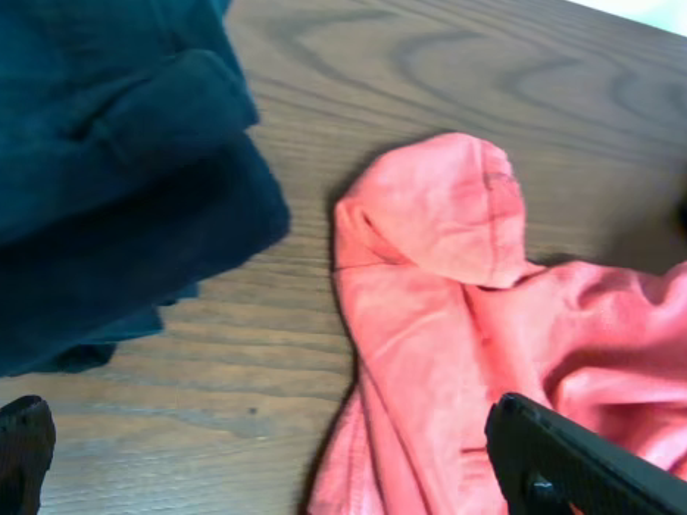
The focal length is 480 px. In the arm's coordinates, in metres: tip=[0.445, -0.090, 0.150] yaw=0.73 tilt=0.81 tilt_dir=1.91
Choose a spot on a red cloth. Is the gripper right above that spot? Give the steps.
Red cloth: pixel (611, 340)
Spot straight below the gripper: (149, 397)
Gap right in the image ≈ 0.307 m
Gap up in the image ≈ 0.038 m
Image right, in the arm's axes = (cos(yaw), sin(yaw)) = (cos(0.73), sin(0.73)) = (0.745, 0.667)
Image up, in the arm's axes = (-sin(yaw), cos(yaw)) = (-0.667, 0.745)
Move = gap right · image right + gap up · image up = 0.307 · (0.745, 0.667) + 0.038 · (-0.667, 0.745) = (0.203, 0.233) m
New position = tip + move = (0.445, -0.090) + (0.203, 0.233) = (0.648, 0.143) m
Distance to move = √(0.203² + 0.233²) = 0.309 m
Lined up (within 0.02 m)? 0.309 ≥ 0.02, so no
